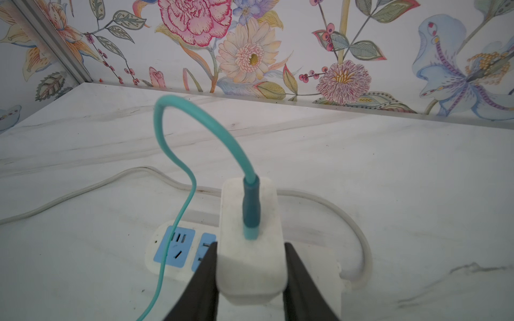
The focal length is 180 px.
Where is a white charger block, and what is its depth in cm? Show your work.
Position in the image: (250, 264)
Opposite edges: (218, 241), (283, 241)
Apparent size = 283 - 218 = 65 px
Real size ~ 2.9 cm
Depth = focal length * real size / apparent size = 180 * 2.9 / 65 = 8.0 cm
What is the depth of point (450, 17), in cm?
24.6
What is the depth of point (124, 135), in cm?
35.0
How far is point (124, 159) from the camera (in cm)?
30.9
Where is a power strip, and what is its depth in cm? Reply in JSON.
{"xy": [193, 236], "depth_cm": 18.8}
